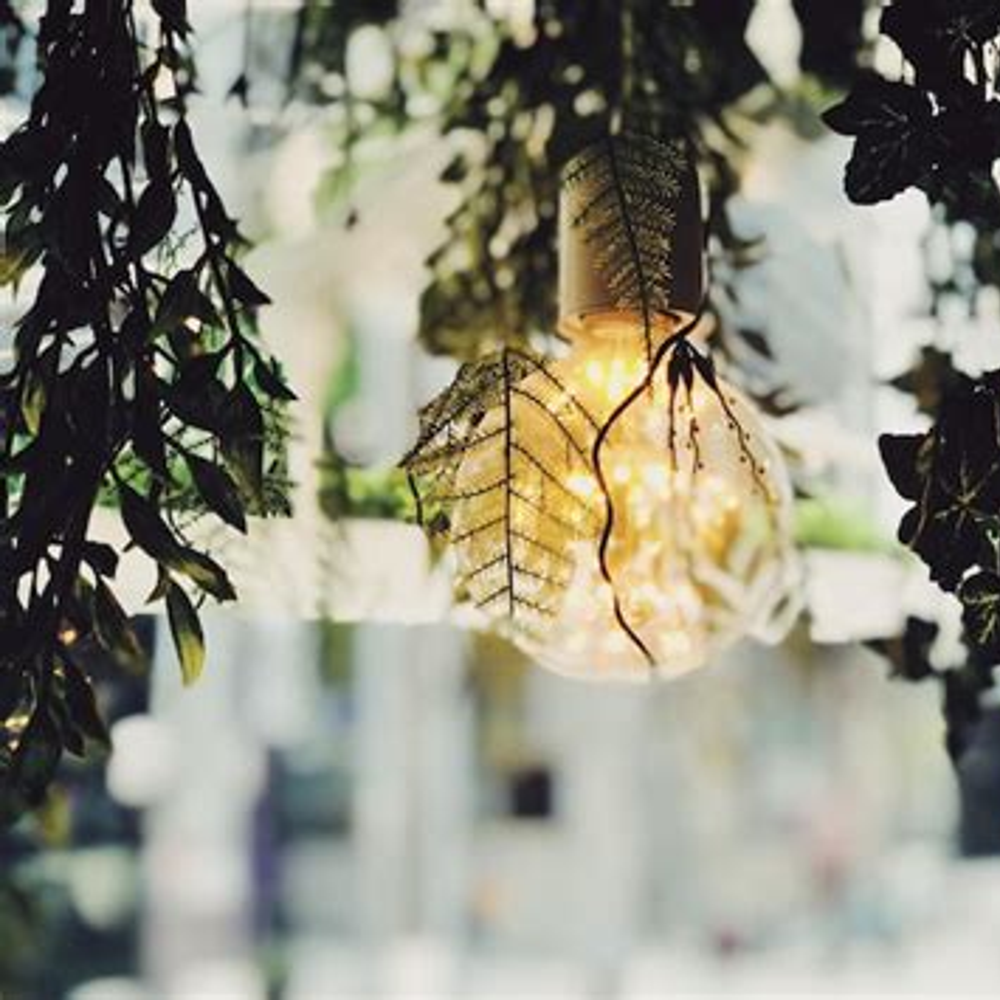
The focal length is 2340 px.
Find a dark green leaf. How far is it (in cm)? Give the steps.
Pixel: (184, 632)
Endpoints: (176, 584), (192, 683)
Size in the image = √((192 − 176)² + (683 − 584)²) = 100 px
Physical size ≈ 3.2 cm
Distance = focal length × physical size ÷ size in the image = 2340 × 3.2 ÷ 100 = 74.9 cm
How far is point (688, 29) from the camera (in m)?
1.087
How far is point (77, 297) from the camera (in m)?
0.739
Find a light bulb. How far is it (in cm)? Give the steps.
Pixel: (615, 452)
Endpoints: (615, 136), (615, 677)
Size in the image = 677 − 136 = 541 px
Physical size ≈ 18.8 cm
Distance = focal length × physical size ÷ size in the image = 2340 × 18.8 ÷ 541 = 81.3 cm
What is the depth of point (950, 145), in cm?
68.6
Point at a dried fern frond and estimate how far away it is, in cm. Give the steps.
Pixel: (508, 485)
Endpoints: (497, 353), (522, 635)
Size in the image = √((522 − 497)² + (635 − 353)²) = 283 px
Physical size ≈ 9.1 cm
Distance = focal length × physical size ÷ size in the image = 2340 × 9.1 ÷ 283 = 75.2 cm
